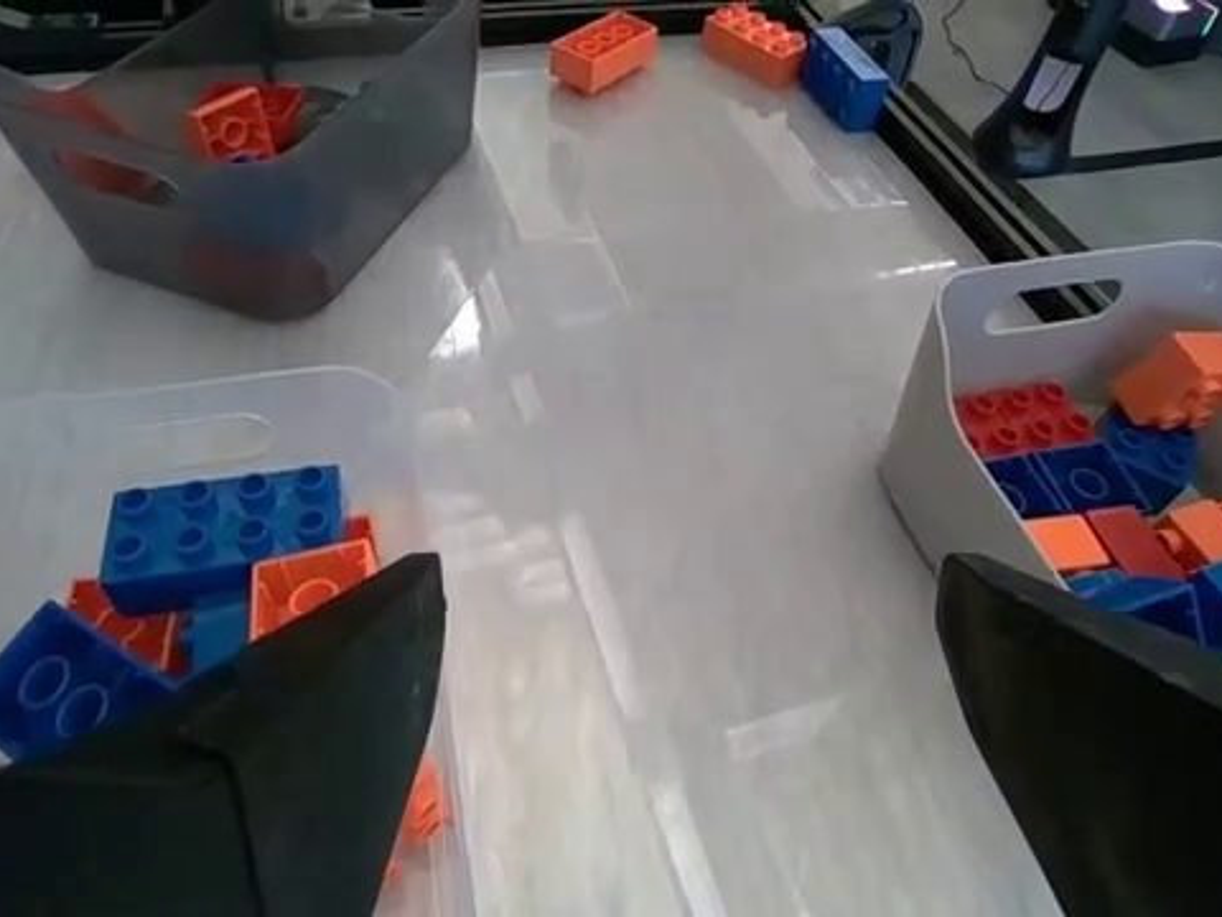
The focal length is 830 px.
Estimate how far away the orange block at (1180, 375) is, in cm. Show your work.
Physical size ≈ 3.2 cm
Opposite edges: (1158, 345), (1210, 414)
Size in pixels = sqrt((1210 - 1158)^2 + (414 - 345)^2) = 86 px
Distance from the camera = focal length * physical size / size in pixels = 830 * 3.2 / 86 = 30.9 cm
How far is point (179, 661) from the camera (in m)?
0.227
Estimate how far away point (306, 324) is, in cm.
36.1
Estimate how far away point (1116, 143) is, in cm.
222.1
